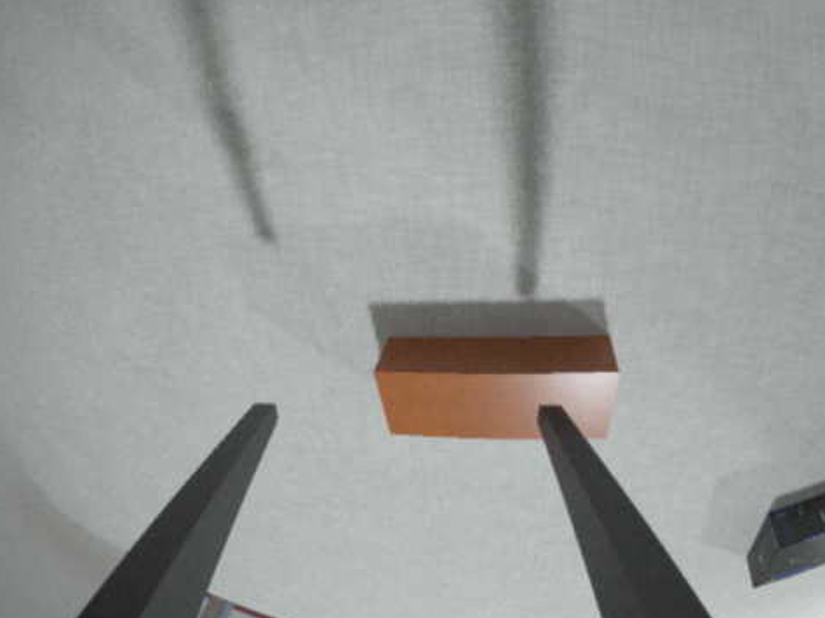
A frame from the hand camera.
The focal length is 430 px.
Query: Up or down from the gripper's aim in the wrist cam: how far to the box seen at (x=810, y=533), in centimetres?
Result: down: 11.0 centimetres
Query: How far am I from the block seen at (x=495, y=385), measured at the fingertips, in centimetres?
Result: 3.3 centimetres
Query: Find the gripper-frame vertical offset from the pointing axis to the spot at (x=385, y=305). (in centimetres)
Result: up: 2.2 centimetres
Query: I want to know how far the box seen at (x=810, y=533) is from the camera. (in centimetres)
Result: 15.5 centimetres
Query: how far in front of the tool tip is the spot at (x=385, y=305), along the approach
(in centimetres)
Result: 4.0 centimetres
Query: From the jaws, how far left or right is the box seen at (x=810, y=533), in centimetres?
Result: right: 23.6 centimetres
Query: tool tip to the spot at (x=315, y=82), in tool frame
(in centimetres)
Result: left: 2.8 centimetres, up: 10.0 centimetres, forward: 2.4 centimetres
